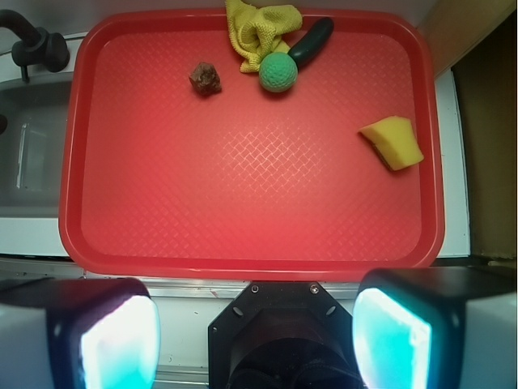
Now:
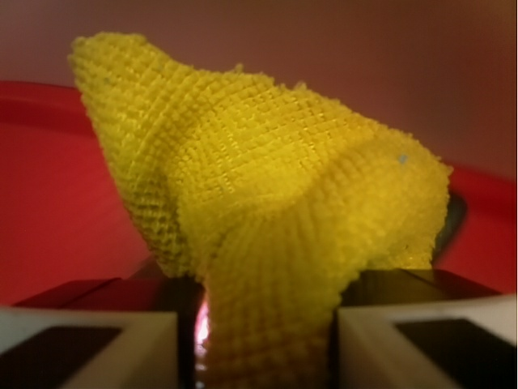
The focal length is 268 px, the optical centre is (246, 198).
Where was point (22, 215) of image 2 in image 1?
[132, 70]
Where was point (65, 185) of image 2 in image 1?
[151, 54]
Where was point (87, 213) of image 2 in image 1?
[163, 63]
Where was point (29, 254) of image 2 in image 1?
[139, 86]
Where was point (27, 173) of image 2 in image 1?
[131, 53]
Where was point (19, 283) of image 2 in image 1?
[136, 99]
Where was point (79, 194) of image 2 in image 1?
[158, 56]
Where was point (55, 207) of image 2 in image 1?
[148, 63]
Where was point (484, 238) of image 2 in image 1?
[354, 43]
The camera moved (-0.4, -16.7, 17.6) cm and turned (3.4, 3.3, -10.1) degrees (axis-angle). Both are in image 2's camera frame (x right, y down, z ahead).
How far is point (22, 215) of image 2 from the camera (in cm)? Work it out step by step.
In image 1: (132, 70)
Lens distortion: too large to triangulate
Depth ≈ 13.7 cm
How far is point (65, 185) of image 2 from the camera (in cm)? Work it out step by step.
In image 1: (151, 54)
Lens distortion: too large to triangulate
Depth ≈ 14.0 cm
